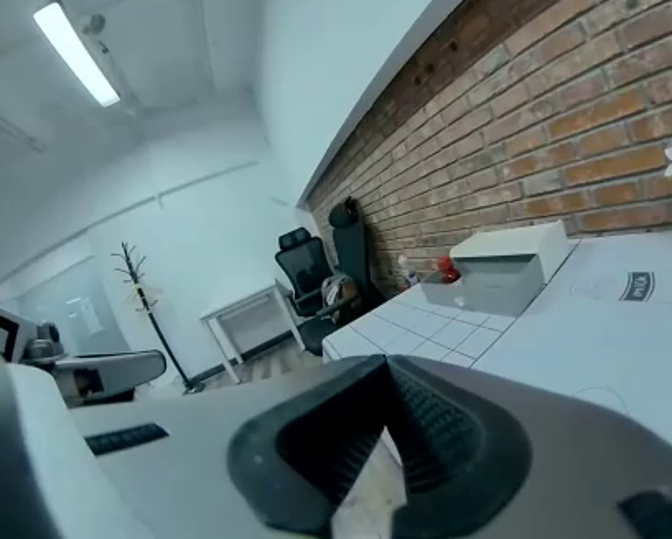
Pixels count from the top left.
Q1. I need to know: is the point at (358, 305) nearer the camera than the point at (224, 254) is?
A1. yes

Q2. Guess how far the point at (229, 348) is from the lens. Use a full sentence.
A2. The distance from the camera to the point at (229, 348) comes out to 9.4 feet.

Q3. What's the camera depth reading for the point at (242, 160)? Use a full sentence.
A3. The point at (242, 160) is at a depth of 9.1 feet.

Q4. Compare the depth of the point at (427, 432) and the point at (298, 267). Which is farther? Use a full sentence.
A4. For the point at (427, 432) versus the point at (298, 267), the deeper object is the point at (298, 267).

